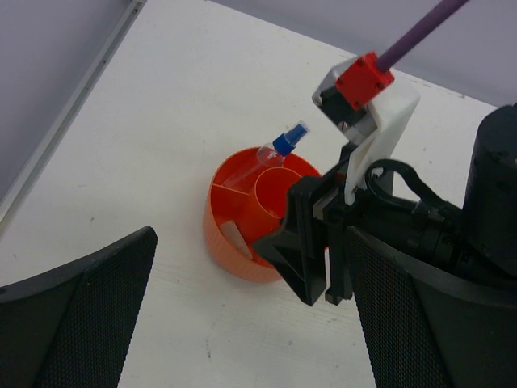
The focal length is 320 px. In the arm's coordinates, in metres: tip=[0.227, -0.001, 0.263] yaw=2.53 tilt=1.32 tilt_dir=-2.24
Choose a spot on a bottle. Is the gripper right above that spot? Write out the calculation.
Bottle: pixel (271, 153)
Spot straight below the gripper: (206, 312)
Offset right in the image: about 0.052 m
Offset up in the image: about 0.157 m
Image right, in the arm's axes = (cos(yaw), sin(yaw)) = (cos(2.53), sin(2.53)) = (-0.819, 0.574)
Image up, in the arm's axes = (-sin(yaw), cos(yaw)) = (-0.574, -0.819)
Move = offset right * image right + offset up * image up = 0.052 * (-0.819, 0.574) + 0.157 * (-0.574, -0.819) = (-0.133, -0.099) m
New position = tip + move = (0.227, -0.001) + (-0.133, -0.099) = (0.094, -0.100) m
Length of the move = sqrt((-0.133)^2 + (-0.099)^2) = 0.166 m
Lined up (within 0.02 m)? 0.166 >= 0.02, so no
